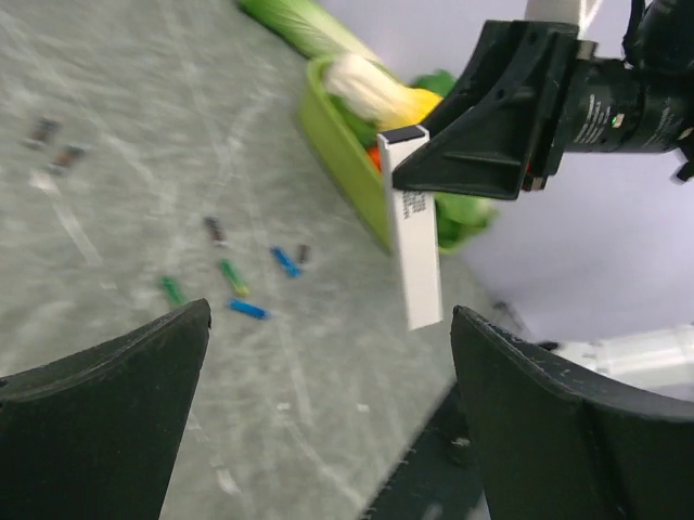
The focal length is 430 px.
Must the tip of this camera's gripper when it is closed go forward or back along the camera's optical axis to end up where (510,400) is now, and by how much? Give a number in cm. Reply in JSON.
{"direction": "back", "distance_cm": 5.5}

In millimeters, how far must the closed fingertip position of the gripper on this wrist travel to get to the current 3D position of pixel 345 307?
393

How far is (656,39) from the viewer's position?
0.837 ft

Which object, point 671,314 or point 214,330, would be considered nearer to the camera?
point 214,330

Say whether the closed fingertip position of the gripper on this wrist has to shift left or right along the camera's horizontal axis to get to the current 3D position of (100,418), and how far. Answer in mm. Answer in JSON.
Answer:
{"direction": "left", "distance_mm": 43}

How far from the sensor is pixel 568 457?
0.070 m

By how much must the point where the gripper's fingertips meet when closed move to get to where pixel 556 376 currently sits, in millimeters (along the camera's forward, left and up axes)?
(-64, -48, -5)

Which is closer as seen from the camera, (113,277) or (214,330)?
(113,277)

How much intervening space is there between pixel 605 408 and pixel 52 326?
0.368 meters

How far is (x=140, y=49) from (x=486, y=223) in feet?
1.654

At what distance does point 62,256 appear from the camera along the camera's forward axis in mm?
347

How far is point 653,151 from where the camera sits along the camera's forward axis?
11.43 inches

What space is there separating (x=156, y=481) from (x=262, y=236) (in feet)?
1.332

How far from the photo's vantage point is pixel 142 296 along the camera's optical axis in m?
0.376

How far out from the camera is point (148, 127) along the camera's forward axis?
463 millimetres

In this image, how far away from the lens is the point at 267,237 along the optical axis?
0.506 m

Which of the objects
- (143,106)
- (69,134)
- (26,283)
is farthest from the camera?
(143,106)

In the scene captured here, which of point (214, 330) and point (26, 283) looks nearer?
point (26, 283)

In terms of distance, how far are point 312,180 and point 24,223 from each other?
1.184 ft

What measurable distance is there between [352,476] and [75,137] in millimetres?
433

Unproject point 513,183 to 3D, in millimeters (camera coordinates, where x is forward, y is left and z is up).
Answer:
(272, -108, 51)

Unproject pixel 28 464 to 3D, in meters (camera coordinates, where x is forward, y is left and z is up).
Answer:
(0.065, 0.049, -0.031)

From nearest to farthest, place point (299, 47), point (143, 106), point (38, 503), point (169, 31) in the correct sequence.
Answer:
point (38, 503) → point (143, 106) → point (169, 31) → point (299, 47)

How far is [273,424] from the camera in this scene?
404 mm

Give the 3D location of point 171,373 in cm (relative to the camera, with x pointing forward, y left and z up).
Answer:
(11.8, 4.9, -3.1)

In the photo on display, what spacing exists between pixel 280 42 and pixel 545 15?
57.5 cm

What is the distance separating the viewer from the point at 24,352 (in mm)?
301
